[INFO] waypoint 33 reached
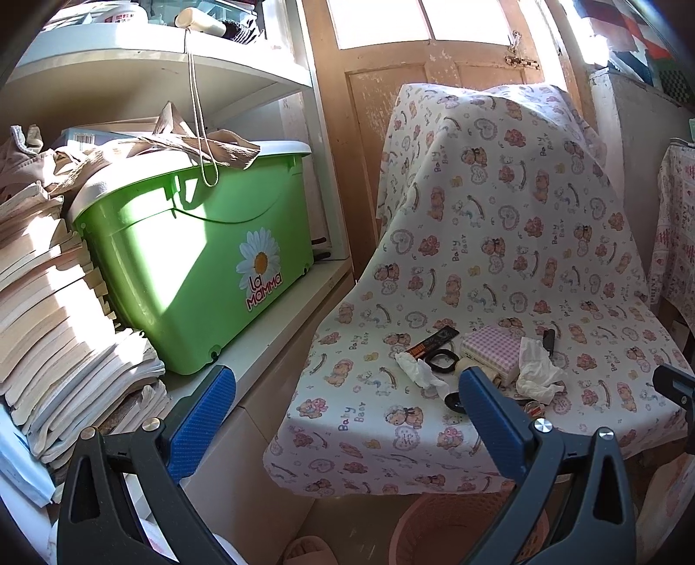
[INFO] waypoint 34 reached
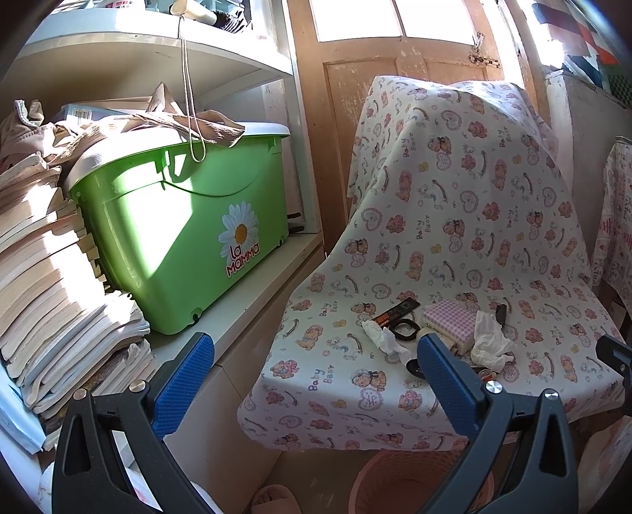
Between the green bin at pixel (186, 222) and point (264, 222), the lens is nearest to the green bin at pixel (186, 222).
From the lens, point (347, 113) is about 62.0 cm away.
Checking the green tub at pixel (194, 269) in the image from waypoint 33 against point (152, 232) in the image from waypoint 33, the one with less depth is point (152, 232) in the image from waypoint 33.
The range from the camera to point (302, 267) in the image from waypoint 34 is 53.5 cm.
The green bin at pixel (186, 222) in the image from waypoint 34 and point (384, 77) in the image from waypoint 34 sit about 51.0 cm from each other.
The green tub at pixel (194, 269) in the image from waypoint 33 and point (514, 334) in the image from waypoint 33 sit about 41.6 cm from each other.
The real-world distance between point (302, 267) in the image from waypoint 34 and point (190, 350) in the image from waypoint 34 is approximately 45.0 cm.
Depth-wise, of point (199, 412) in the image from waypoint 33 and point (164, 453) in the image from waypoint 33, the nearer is point (164, 453) in the image from waypoint 33.
